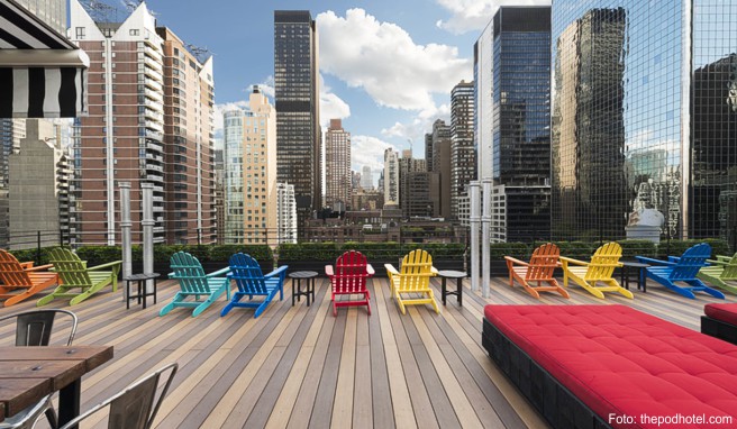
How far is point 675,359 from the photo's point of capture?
2.26 m

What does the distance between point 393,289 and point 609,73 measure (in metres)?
81.0

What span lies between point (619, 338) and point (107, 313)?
7171 mm

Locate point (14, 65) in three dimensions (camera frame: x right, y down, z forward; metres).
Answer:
(-3.38, -1.42, 2.87)

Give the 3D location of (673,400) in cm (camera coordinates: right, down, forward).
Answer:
(177, 108, 175)

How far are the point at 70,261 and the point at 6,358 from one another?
17.2 ft

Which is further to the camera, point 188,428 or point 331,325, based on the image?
point 331,325

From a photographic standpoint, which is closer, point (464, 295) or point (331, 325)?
point (331, 325)

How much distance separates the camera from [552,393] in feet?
7.29

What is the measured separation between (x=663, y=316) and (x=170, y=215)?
86.3 meters

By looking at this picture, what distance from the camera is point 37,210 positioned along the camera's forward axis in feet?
220

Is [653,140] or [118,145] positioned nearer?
[653,140]

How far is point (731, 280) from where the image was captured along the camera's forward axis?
6691 millimetres

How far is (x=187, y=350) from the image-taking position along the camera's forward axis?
3738mm

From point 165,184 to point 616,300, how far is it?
8858cm

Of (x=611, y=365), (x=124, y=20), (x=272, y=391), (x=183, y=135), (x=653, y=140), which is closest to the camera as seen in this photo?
(x=611, y=365)

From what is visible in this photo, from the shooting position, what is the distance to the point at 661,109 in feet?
165

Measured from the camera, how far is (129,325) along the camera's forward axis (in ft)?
15.2

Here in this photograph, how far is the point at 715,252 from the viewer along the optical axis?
341 inches

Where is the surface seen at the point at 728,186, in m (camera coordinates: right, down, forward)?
(51.62, -3.95, 43.12)

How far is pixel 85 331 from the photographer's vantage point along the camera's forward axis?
14.3ft

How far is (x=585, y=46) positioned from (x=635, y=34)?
1349 centimetres

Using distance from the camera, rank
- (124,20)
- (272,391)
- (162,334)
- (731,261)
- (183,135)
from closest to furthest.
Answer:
1. (272,391)
2. (162,334)
3. (731,261)
4. (124,20)
5. (183,135)
